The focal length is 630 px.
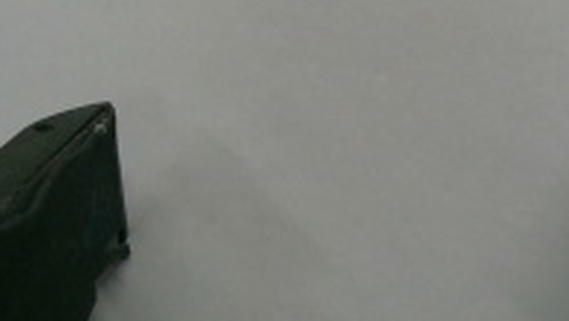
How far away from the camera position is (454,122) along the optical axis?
0.11 m

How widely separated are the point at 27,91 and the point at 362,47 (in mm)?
62

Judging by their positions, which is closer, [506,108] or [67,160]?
[67,160]

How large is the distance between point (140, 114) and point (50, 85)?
0.02m

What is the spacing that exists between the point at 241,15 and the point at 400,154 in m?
0.04

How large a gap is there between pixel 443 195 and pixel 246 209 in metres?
0.03

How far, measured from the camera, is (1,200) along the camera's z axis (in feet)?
0.22

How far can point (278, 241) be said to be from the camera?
0.10 m

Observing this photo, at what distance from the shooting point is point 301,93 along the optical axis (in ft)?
0.37

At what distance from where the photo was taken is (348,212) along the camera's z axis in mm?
106

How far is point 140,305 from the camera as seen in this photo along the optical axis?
10.3 cm

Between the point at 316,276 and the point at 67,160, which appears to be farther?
the point at 316,276

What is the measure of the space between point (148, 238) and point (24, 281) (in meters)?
0.04

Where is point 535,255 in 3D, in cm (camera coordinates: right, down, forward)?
(4.1, 1.6, 10.1)

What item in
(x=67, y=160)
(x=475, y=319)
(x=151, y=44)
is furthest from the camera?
(x=151, y=44)

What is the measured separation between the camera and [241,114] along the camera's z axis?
0.11 m

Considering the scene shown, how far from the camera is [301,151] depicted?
11.0 centimetres

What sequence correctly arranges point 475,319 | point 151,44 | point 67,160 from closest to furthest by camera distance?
point 67,160 → point 475,319 → point 151,44

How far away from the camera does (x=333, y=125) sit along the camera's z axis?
0.365 feet

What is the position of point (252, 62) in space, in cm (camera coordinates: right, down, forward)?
(-0.6, -1.8, 11.7)

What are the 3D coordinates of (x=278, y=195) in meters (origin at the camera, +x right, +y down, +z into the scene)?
(-0.001, 0.006, 0.108)

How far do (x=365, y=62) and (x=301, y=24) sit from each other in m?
0.01

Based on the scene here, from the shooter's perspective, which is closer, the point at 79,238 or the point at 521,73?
the point at 79,238
